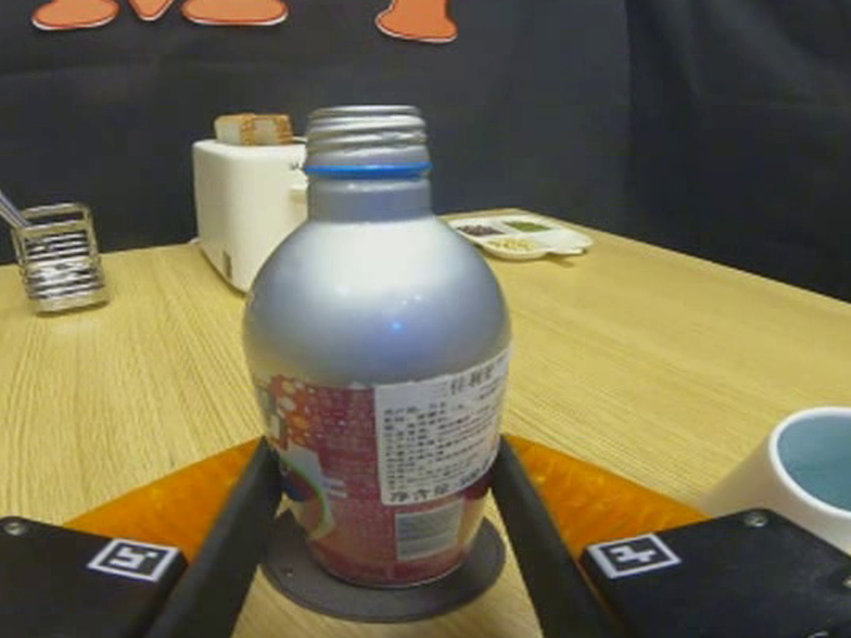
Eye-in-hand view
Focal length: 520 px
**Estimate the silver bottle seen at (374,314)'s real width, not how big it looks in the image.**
0.056m.

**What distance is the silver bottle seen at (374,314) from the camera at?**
0.097m.

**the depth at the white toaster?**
0.386m.

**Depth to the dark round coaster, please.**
0.128m.

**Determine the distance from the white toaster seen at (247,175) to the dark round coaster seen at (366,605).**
0.338m.

